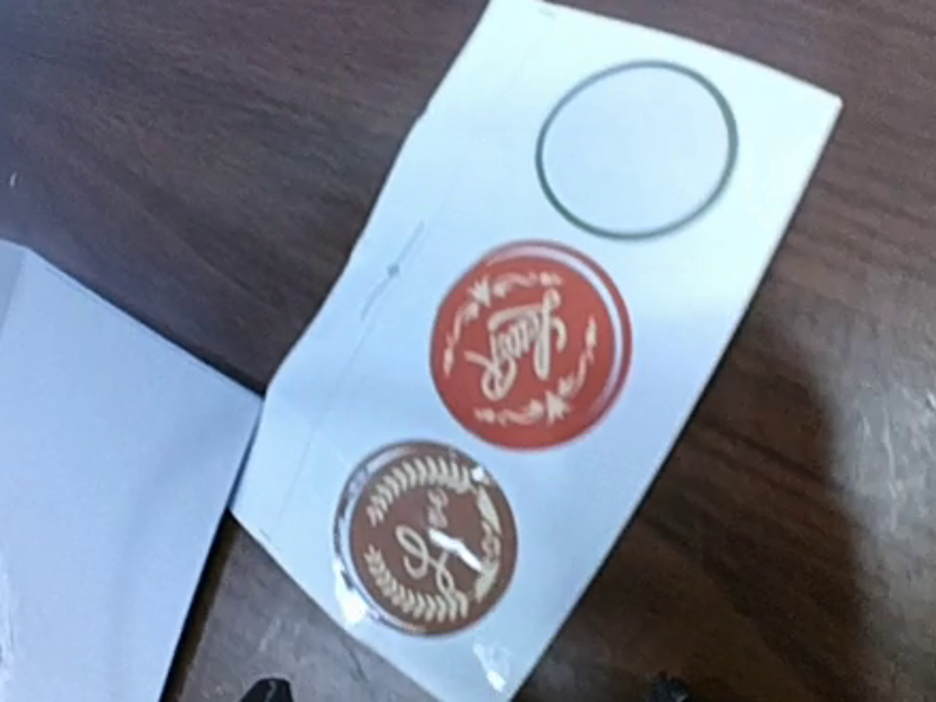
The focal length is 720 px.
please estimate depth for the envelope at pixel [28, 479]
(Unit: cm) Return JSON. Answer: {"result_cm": 16.6}
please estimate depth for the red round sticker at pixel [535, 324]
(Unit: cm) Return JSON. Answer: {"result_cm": 11.3}
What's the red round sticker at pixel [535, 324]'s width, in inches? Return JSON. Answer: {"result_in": 1.3}
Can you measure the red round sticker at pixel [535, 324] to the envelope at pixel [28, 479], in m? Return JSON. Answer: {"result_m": 0.142}
